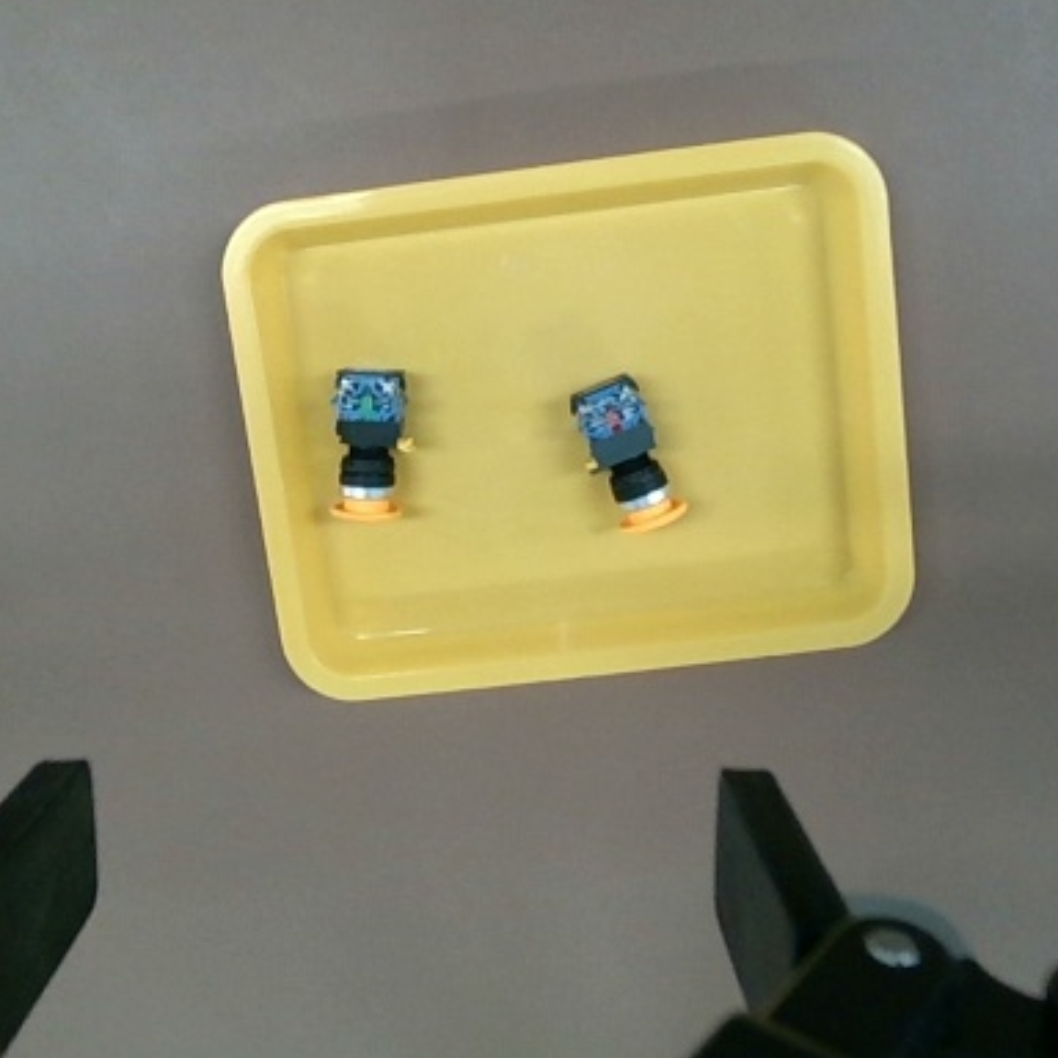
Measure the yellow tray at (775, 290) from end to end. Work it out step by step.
True size ≈ 33.7 cm
Edge pixels: (252, 458), (903, 381)
Size in the image = √((903 − 252)² + (458 − 381)²) = 656 px
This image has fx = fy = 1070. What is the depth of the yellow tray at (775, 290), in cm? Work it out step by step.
Depth = focal length × true size ÷ size in the image = 1070 × 33.7 ÷ 656 = 55.0 cm
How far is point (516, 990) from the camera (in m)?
0.621
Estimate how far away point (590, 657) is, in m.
0.567
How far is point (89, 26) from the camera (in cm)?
55.2
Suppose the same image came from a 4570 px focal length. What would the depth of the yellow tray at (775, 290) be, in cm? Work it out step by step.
Depth = focal length × true size ÷ size in the image = 4570 × 33.7 ÷ 656 = 234.8 cm
